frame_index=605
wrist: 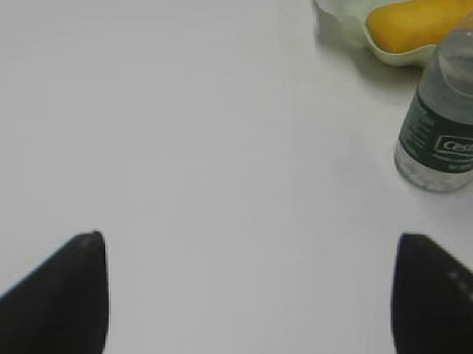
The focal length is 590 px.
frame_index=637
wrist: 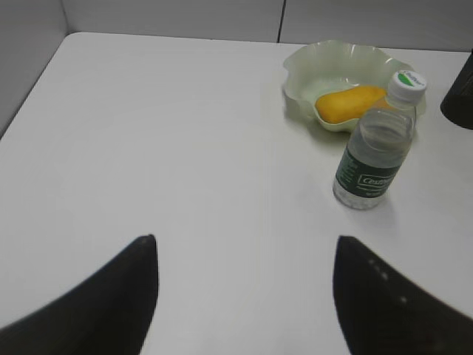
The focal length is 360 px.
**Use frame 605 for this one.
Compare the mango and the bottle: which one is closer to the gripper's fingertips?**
bottle

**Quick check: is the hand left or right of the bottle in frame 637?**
left

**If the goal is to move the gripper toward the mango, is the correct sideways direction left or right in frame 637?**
right

